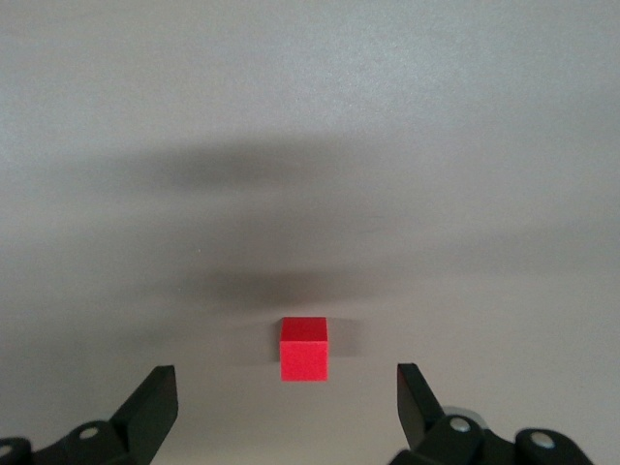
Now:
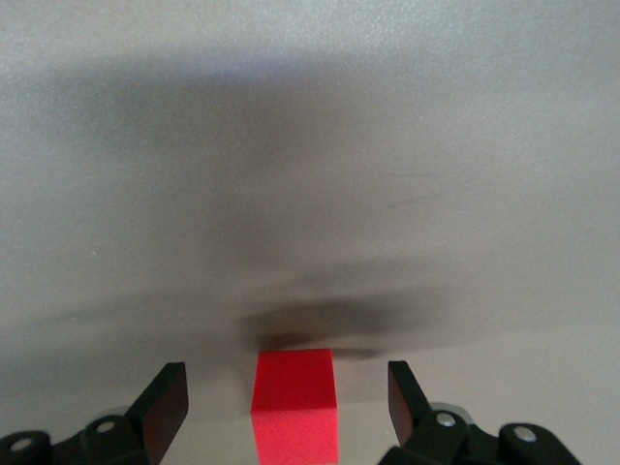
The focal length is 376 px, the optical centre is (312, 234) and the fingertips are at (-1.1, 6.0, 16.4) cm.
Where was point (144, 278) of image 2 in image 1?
[208, 265]
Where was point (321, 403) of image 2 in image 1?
[318, 339]
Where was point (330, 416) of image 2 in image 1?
[323, 346]
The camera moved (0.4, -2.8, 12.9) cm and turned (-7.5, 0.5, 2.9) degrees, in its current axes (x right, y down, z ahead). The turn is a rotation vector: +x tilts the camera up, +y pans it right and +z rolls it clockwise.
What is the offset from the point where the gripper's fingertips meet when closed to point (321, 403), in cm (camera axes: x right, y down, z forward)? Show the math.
In image 1: (318, 339)
Lens distortion: small
Corrected for the turn = (318, 339) rotated by (7.5, -0.5, -2.9) degrees = (319, 287)
Shift in y = 287 - 403 = -116 px
Pixels from centre = 287 - 234 = 53 px
Depth = (focal length * move down - pixels from centre * move ahead) / shift = (376 * (-2.8) - 53 * 12.9) / (-116) = (-1052.8 - 683.7) / (-116) = -1736.5 / (-116) = 15.0 cm
Right of the camera = (x - centre x) * depth / focal length = (321 - 312) * 15.0 / 376 = 0.4 cm
Down from the camera = (y - centre y) * depth / focal length = (403 - 234) * 15.0 / 376 = 6.7 cm
From the fingertips = (right, down, depth) - fingertips = (0.4, 6.7, 15.0) - (-1.1, 6.0, 16.4) = (1.5, 0.7, -1.4) cm
Between the fingers? yes
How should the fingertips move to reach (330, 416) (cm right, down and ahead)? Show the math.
In image 1: (323, 346)
Lens distortion: small
Corrected for the turn = (323, 346) rotated by (7.5, -0.5, -2.9) degrees = (324, 294)
Shift in y = 294 - 416 = -122 px
Pixels from centre = 294 - 234 = 60 px
Depth = (focal length * move down - pixels from centre * move ahead) / shift = (376 * (-2.8) - 60 * 12.9) / (-122) = (-1052.8 - 774) / (-122) = -1826.8 / (-122) = 15.0 cm
Right of the camera = (x - centre x) * depth / focal length = (330 - 312) * 15.0 / 376 = 0.7 cm
Down from the camera = (y - centre y) * depth / focal length = (416 - 234) * 15.0 / 376 = 7.3 cm
From the fingertips = (right, down, depth) - fingertips = (0.7, 7.3, 15.0) - (-1.1, 6.0, 16.4) = (1.8, 1.3, -1.4) cm
Between the fingers? maybe
